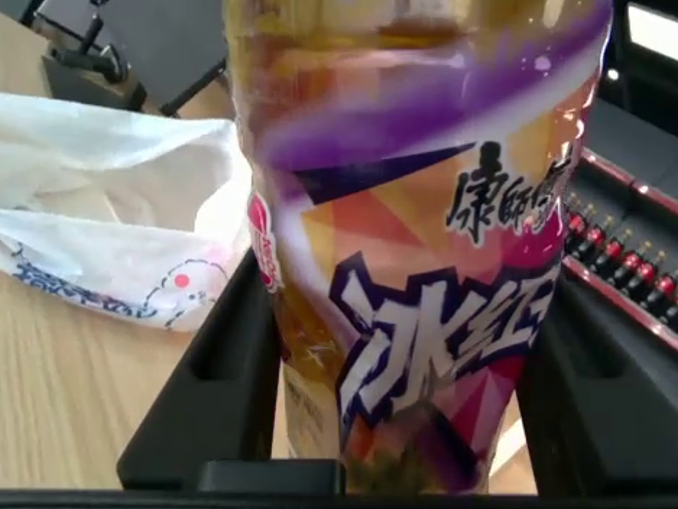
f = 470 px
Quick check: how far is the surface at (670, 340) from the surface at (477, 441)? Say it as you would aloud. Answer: one thousand nine hundred seventy-six millimetres
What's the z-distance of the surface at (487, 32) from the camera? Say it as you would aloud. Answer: fifty-six millimetres
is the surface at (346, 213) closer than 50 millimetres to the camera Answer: no
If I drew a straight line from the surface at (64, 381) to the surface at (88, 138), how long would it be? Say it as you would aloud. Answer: two hundred ninety-one millimetres
